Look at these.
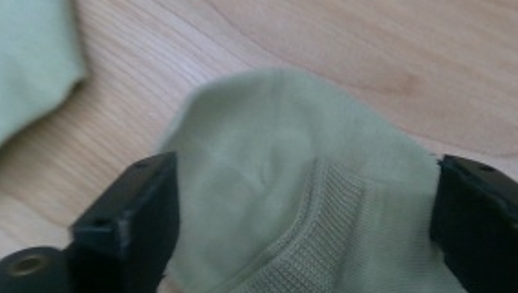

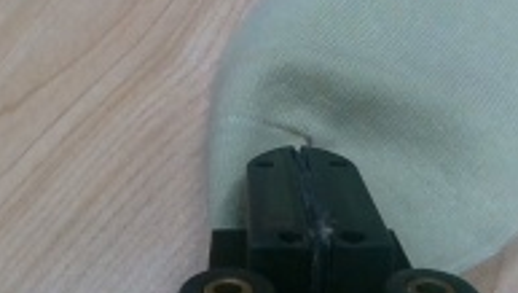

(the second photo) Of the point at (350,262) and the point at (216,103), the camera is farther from the point at (216,103).
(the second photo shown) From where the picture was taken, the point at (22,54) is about 0.143 meters away.
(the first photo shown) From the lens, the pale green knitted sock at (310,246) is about 0.093 meters away.
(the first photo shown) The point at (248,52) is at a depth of 0.140 meters.
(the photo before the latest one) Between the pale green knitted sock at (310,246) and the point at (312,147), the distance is 0.027 meters.
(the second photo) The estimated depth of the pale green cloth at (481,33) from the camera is 0.105 meters.
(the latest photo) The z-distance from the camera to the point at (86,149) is 0.128 meters.
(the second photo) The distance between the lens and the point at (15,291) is 0.115 meters.
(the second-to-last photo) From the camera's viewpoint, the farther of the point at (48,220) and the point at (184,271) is the point at (48,220).
